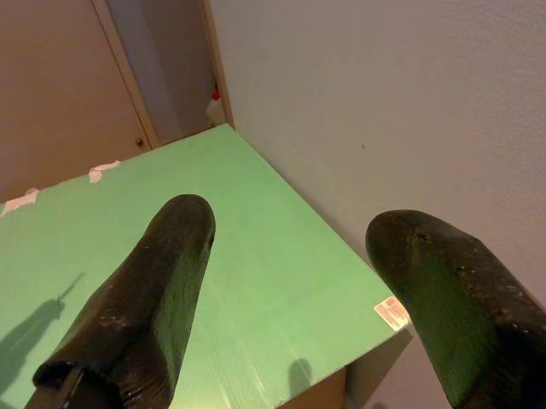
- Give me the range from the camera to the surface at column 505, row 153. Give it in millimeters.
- 193 mm.
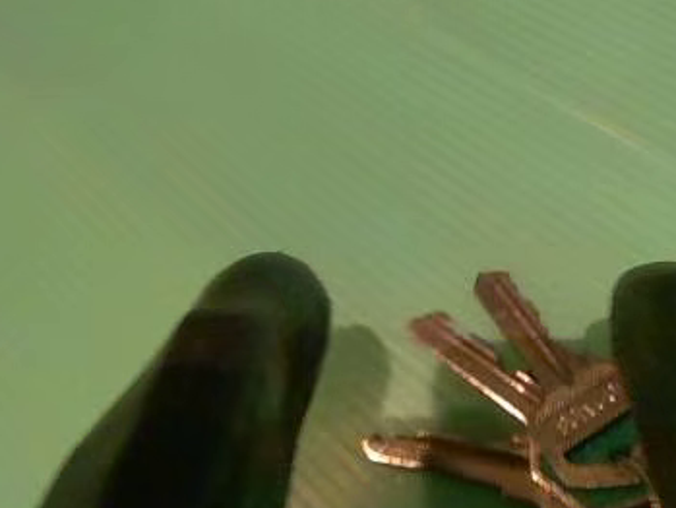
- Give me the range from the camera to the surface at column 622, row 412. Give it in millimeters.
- 121 mm.
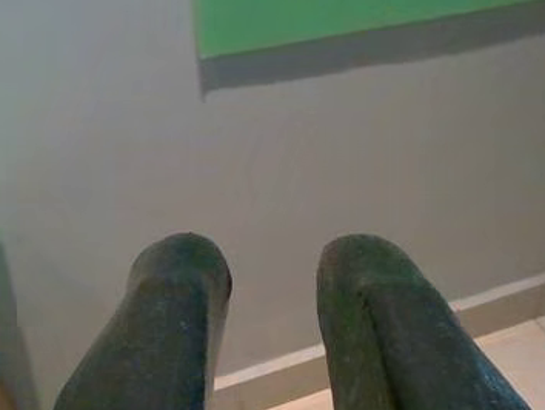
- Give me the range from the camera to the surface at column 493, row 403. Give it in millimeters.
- 63 mm.
